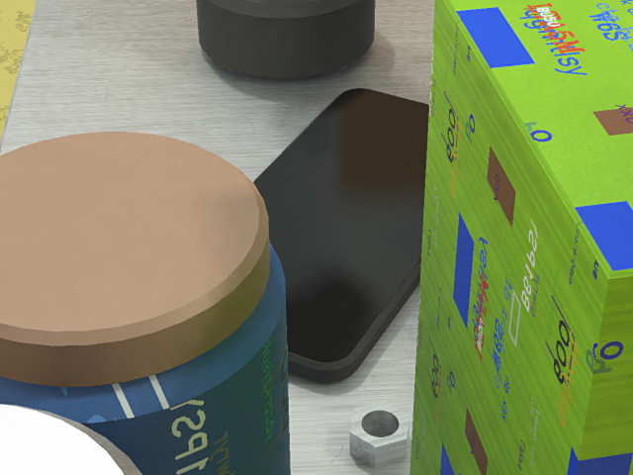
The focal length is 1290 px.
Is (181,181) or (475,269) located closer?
(475,269)

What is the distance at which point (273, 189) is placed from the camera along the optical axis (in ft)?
1.501

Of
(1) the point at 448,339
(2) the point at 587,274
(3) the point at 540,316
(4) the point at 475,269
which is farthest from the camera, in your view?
(1) the point at 448,339

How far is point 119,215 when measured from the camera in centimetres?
28.5

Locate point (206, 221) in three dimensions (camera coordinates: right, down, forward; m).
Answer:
(-0.024, -0.004, 0.283)

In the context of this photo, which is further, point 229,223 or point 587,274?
point 229,223

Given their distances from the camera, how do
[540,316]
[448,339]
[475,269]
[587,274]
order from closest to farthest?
[587,274] < [540,316] < [475,269] < [448,339]

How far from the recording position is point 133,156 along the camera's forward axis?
0.996ft

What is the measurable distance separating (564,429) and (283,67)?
0.336m

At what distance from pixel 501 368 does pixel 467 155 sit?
4.1 centimetres

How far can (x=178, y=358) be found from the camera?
0.264 metres

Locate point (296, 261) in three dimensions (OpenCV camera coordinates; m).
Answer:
(-0.007, 0.008, 0.424)

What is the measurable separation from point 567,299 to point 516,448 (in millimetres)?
48

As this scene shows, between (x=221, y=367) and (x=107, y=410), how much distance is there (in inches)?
1.00

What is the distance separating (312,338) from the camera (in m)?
0.394

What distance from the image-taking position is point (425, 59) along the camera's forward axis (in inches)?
21.56

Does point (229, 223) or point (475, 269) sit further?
point (229, 223)

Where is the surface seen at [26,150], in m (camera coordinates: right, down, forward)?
(-0.069, -0.021, 0.306)

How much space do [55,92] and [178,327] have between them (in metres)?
0.291

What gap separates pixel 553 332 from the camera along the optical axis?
20.9cm

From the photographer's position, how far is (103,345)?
0.835 ft

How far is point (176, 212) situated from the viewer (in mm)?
286

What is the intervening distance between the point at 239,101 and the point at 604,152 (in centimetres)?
32.7
